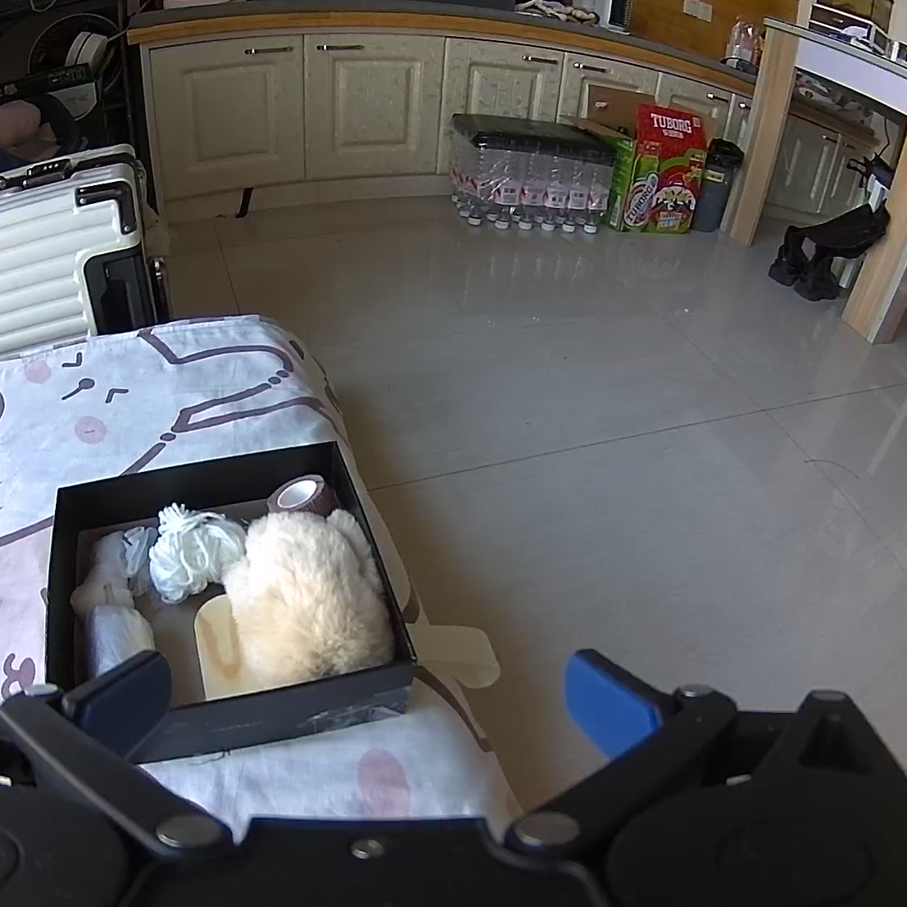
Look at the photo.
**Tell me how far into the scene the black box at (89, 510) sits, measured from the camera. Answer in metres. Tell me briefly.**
0.396 m.

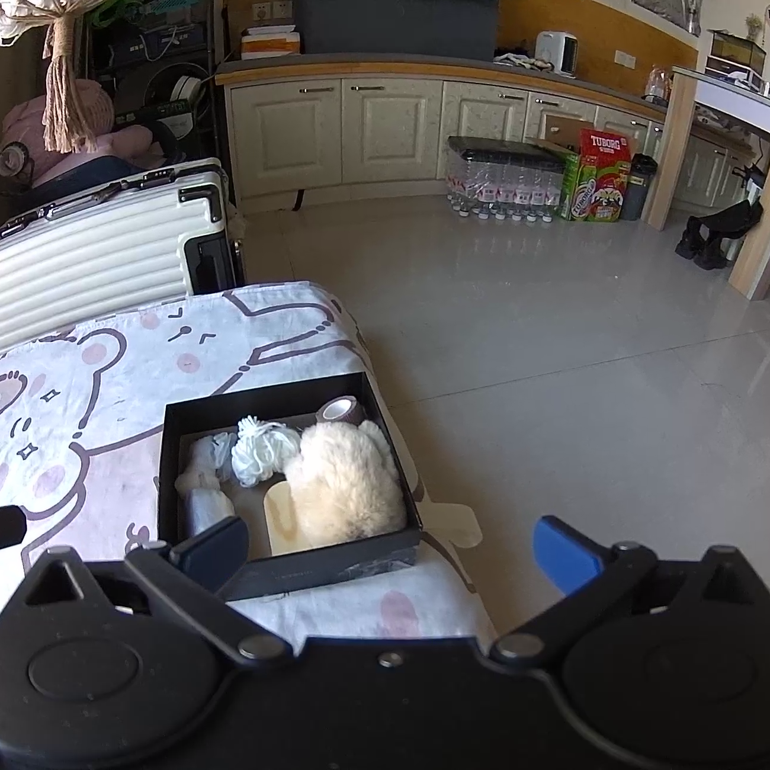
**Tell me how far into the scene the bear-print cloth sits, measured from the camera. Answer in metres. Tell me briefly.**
0.437 m.

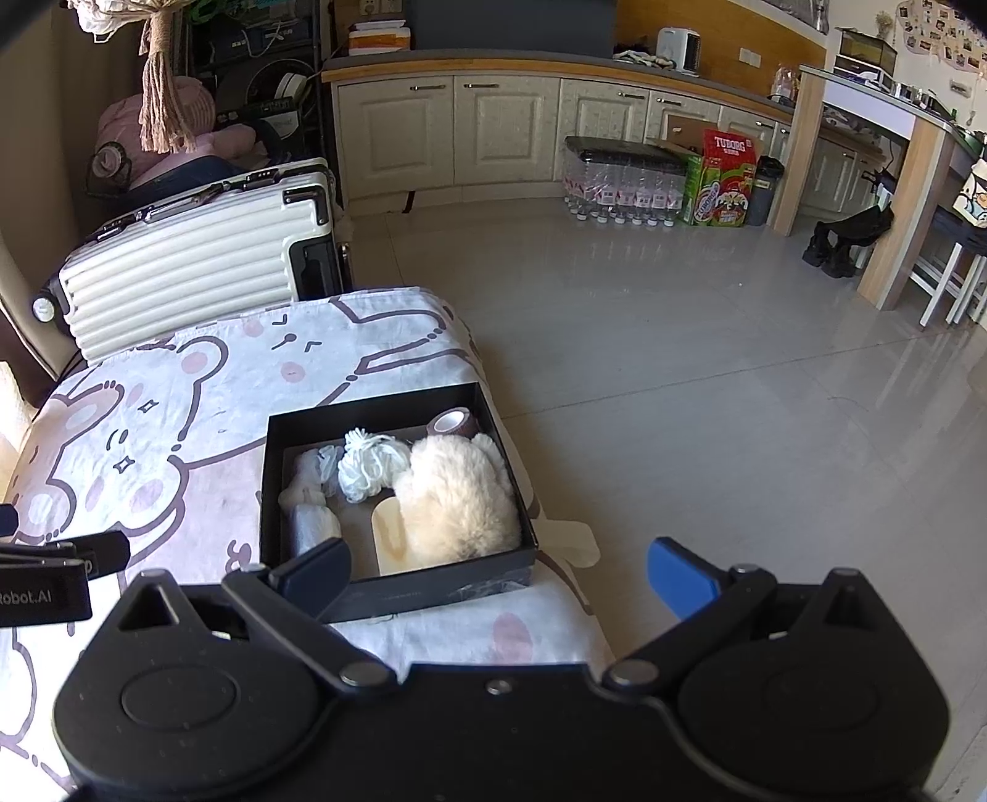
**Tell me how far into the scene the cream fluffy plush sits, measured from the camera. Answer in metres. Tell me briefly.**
0.324 m.

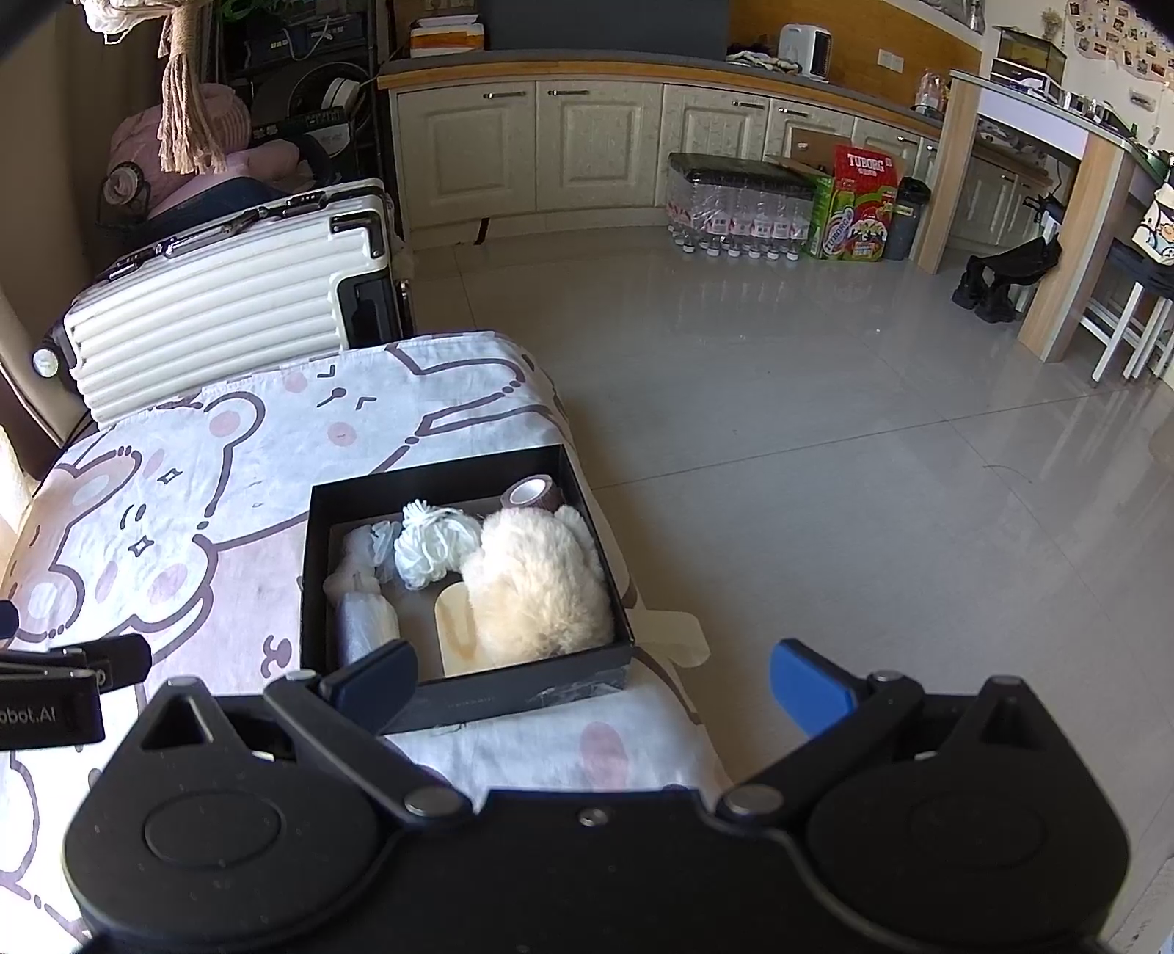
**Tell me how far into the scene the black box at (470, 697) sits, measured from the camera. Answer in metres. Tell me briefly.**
0.301 m.

